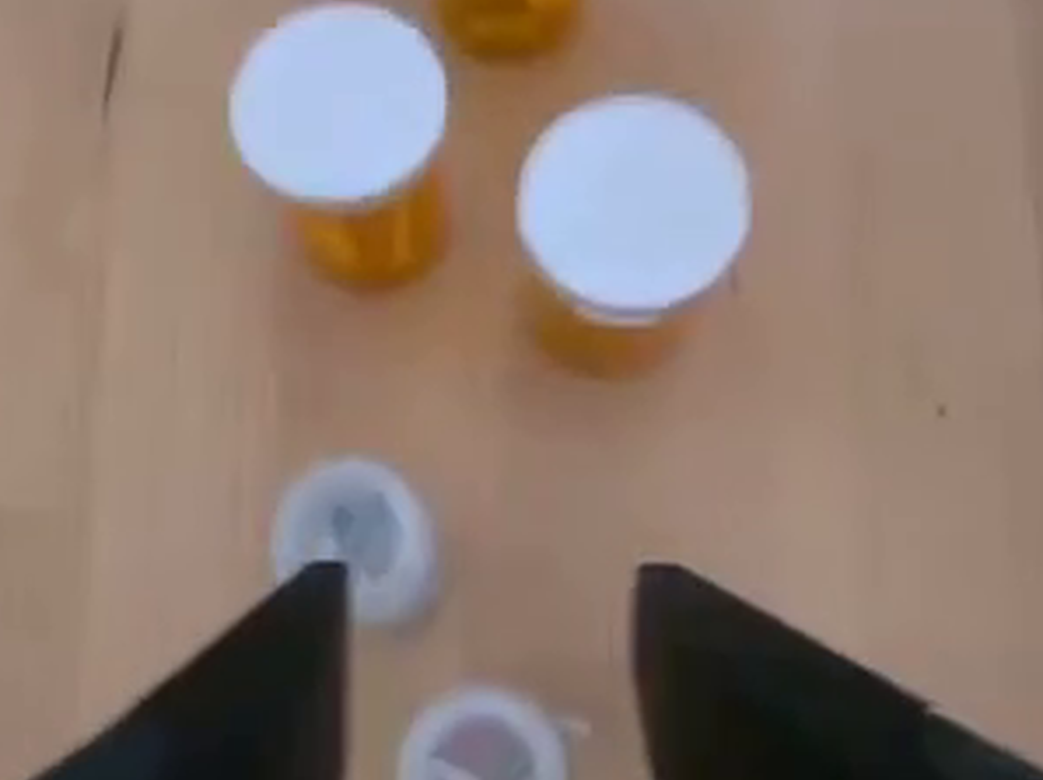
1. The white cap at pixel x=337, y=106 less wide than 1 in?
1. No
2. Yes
1.
